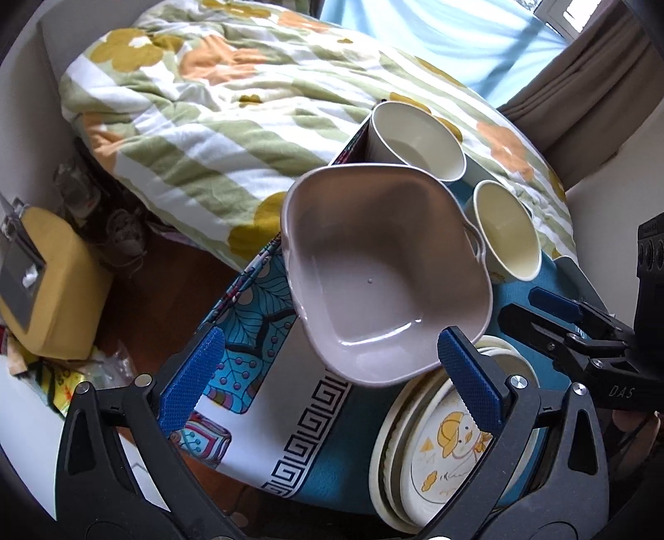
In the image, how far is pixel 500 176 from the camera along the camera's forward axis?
2.095 feet

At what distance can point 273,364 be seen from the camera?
0.549 ft

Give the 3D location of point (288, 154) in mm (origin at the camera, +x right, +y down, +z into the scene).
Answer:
(-83, -188, 446)

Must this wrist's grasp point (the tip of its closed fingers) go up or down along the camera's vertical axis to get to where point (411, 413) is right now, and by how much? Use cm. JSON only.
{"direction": "down", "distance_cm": 7.0}

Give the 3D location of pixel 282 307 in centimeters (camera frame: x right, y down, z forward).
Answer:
(-3.7, 3.8, 18.4)

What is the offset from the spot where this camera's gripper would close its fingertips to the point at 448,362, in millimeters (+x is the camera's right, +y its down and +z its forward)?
(51, 12, -33)

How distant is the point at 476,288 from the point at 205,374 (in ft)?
0.621

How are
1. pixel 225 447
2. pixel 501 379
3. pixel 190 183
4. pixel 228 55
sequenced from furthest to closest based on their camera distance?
pixel 228 55 > pixel 190 183 > pixel 225 447 > pixel 501 379

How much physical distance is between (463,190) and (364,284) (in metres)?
0.198

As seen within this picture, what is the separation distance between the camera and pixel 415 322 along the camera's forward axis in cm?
20.2

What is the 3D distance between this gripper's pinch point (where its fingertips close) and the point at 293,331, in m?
0.061

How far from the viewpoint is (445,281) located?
0.653 feet

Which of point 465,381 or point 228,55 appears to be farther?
point 228,55

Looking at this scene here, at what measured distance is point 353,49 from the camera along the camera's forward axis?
2.238ft

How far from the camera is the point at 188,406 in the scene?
68 mm

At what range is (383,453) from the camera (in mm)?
132

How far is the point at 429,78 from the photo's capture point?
0.746 meters

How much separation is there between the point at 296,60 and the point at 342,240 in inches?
27.83

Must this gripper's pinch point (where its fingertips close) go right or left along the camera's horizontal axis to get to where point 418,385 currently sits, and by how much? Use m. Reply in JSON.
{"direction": "right", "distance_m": 0.060}

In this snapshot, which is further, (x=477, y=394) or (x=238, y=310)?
(x=238, y=310)

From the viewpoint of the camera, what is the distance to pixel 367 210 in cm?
20.8

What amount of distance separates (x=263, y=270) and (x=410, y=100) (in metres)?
0.710

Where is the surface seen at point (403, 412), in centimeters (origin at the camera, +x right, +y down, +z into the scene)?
(4.8, 10.7, 14.6)

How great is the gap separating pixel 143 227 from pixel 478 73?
169.8 cm

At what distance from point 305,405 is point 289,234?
12.2 centimetres

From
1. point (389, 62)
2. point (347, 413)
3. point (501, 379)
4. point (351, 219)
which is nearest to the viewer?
point (501, 379)

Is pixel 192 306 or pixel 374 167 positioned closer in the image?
pixel 374 167
